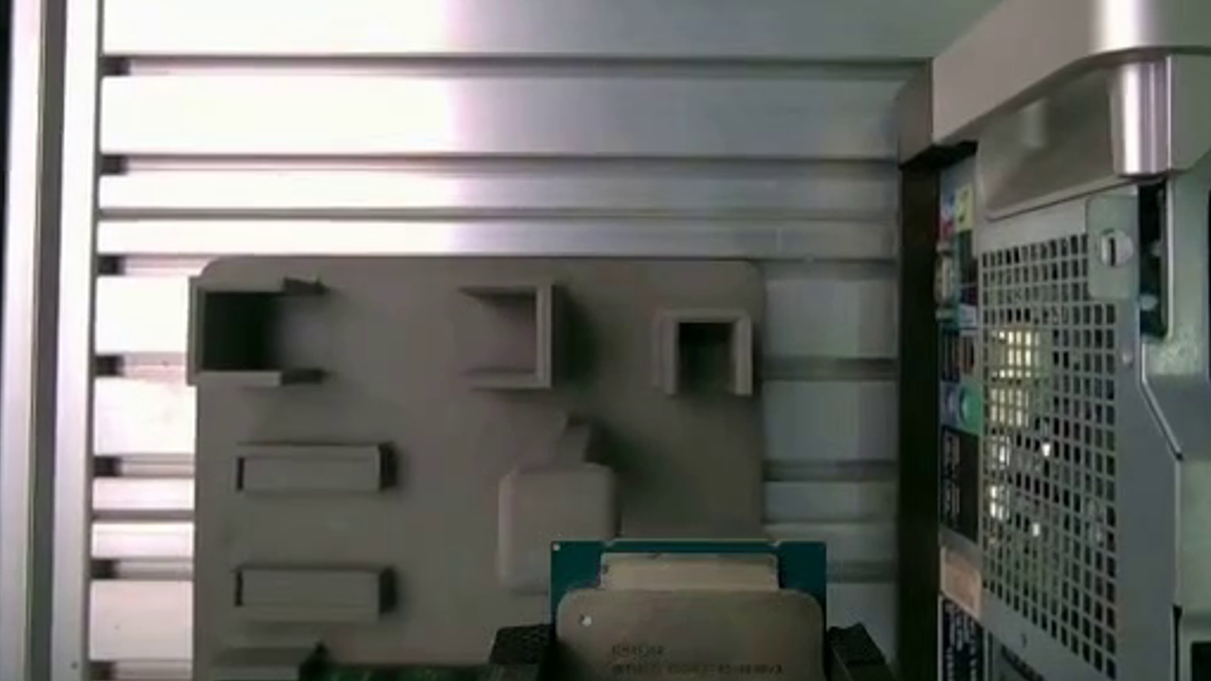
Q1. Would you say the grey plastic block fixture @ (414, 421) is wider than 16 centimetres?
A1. Yes

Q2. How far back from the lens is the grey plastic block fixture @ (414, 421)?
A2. The range from the camera to the grey plastic block fixture @ (414, 421) is 36.3 centimetres.

